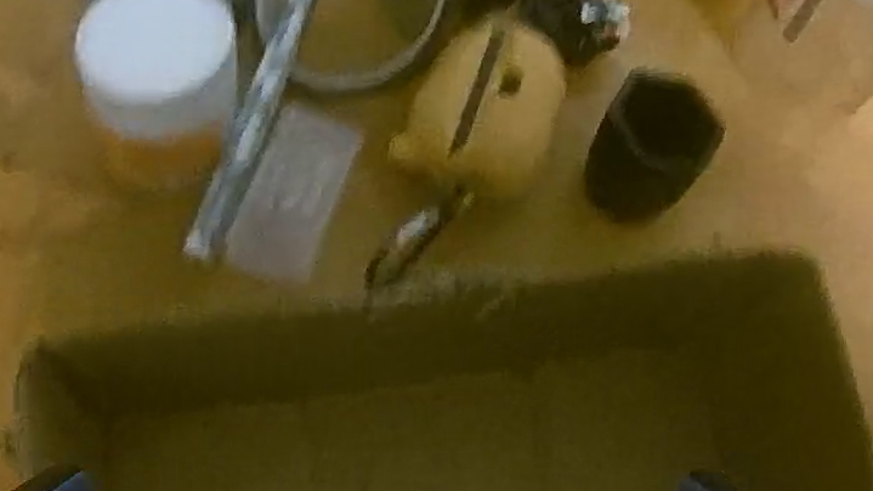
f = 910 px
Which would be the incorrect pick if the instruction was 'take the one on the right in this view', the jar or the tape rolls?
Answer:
the jar
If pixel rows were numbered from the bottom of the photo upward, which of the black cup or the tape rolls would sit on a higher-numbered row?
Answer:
the tape rolls
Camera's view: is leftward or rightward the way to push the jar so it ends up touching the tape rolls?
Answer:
rightward
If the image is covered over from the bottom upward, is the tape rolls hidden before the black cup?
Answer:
no
